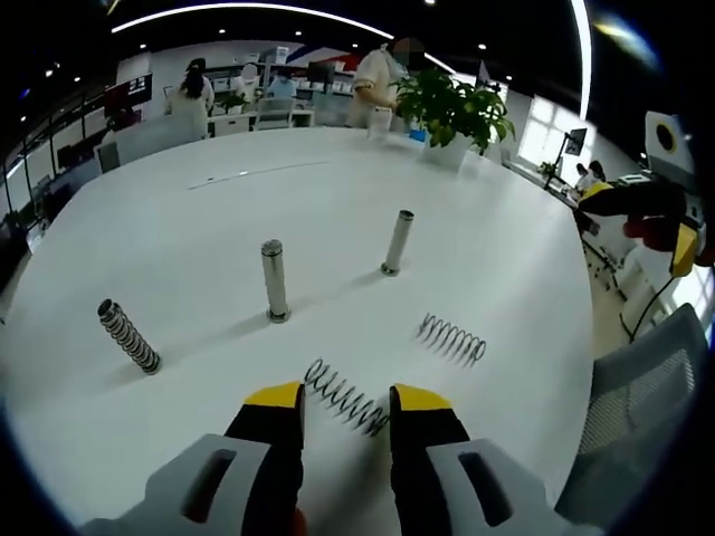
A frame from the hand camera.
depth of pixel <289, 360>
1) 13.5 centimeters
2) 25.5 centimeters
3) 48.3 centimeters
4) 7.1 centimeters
1) 13.5 centimeters
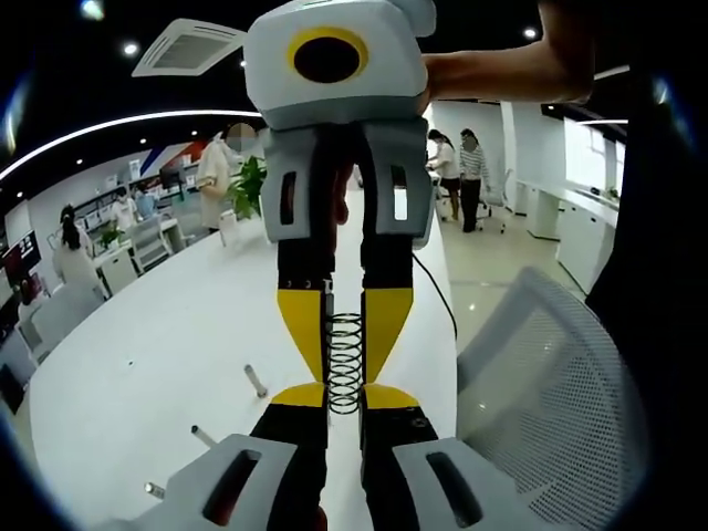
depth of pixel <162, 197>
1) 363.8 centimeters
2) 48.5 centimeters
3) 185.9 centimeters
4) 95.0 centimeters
1) 363.8 centimeters
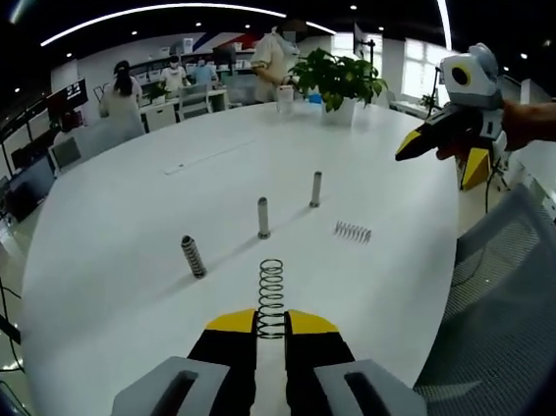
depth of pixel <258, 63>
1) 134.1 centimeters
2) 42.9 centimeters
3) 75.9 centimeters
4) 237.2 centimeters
1) 134.1 centimeters
